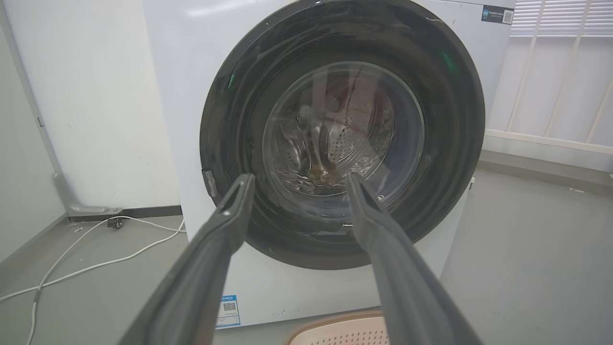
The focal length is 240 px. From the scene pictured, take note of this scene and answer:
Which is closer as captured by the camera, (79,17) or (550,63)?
(79,17)

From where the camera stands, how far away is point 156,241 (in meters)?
0.952

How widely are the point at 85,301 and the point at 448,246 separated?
1.074m

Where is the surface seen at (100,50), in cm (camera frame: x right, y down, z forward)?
(-72.5, -40.6, 79.7)

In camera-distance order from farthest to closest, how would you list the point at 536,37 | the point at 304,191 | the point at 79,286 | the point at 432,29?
1. the point at 536,37
2. the point at 79,286
3. the point at 304,191
4. the point at 432,29

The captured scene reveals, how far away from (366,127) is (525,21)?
1.514 metres

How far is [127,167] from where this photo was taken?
989 millimetres

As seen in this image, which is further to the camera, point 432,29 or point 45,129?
point 45,129

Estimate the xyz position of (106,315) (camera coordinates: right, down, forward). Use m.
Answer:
(-0.579, 0.435, 0.646)

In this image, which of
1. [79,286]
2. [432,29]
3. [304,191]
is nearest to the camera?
[432,29]

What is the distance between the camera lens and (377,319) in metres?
0.498

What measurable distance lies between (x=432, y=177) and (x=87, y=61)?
1154mm

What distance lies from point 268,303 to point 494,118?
5.885ft

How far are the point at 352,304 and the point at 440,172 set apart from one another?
42.8cm

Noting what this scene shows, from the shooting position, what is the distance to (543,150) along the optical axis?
1.434 meters

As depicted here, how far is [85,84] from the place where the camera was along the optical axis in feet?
2.728

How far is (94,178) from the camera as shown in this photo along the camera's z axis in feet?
3.220

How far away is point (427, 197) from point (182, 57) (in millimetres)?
507

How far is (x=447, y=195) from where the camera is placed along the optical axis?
1.540 ft

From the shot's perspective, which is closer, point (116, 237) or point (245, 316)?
point (245, 316)

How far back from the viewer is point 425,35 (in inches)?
14.06

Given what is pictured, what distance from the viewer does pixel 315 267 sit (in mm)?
510

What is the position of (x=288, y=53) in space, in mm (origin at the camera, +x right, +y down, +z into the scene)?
(-26, -168, 353)
